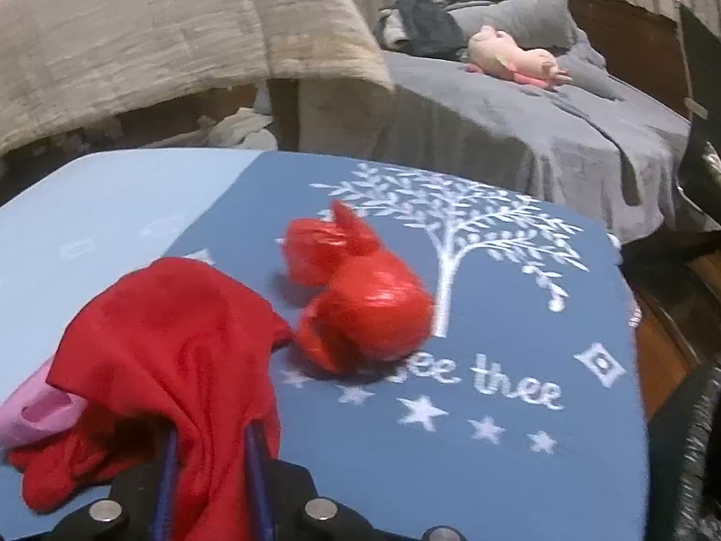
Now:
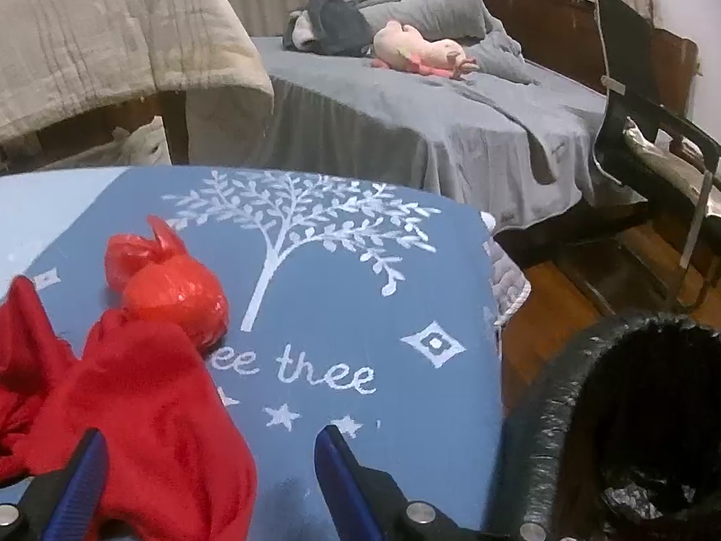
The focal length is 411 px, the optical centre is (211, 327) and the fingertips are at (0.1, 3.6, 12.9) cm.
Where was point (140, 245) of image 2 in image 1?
[334, 234]
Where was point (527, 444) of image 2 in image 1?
[677, 466]
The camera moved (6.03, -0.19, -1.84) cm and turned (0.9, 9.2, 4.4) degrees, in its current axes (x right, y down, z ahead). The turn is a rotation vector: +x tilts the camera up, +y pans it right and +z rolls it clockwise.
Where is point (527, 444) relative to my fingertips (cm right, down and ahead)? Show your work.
Same point in image 1: (677, 466)
Lens distortion: too large to triangulate
Depth ≈ 12.0 cm
Right of the camera ≈ 12.4 cm
Down from the camera ≈ 4.6 cm
Offset = (right, down, depth) − fingertips = (12.4, 4.6, 12.0) − (0.1, 3.6, 12.9) = (12.3, 1.0, -0.9) cm
Between the fingers? no
